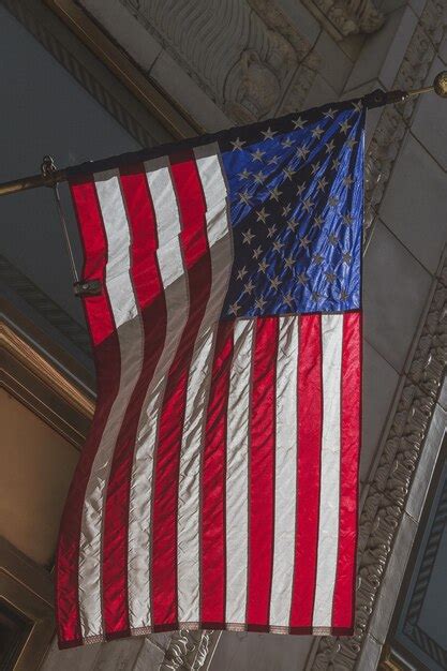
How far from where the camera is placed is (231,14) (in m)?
9.73

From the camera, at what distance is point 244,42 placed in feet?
32.2

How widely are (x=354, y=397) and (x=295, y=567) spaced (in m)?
1.00

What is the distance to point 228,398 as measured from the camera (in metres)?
6.19

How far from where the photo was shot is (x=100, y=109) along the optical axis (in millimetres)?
8492

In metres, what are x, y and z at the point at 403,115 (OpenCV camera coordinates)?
(1.56, -1.90, 10.12)

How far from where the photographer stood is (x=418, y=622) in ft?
28.9

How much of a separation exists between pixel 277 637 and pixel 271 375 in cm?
242

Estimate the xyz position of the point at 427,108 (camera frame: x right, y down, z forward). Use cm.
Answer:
(181, -201, 1038)

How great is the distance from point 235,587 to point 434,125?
5650mm

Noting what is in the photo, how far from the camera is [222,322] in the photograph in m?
6.24

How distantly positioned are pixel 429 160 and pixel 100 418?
17.1ft

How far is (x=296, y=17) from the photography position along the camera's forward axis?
1019 centimetres

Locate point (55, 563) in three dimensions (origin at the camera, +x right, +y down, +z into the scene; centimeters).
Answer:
(-94, 127, 652)

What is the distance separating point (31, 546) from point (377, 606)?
109 inches

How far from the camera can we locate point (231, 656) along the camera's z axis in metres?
7.60

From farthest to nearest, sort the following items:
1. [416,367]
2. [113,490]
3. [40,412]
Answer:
[416,367]
[40,412]
[113,490]

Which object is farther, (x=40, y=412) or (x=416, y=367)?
(x=416, y=367)

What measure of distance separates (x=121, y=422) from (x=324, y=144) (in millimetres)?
1882

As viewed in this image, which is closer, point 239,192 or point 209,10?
point 239,192

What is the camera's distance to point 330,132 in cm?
645

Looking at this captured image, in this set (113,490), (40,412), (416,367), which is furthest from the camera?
(416,367)
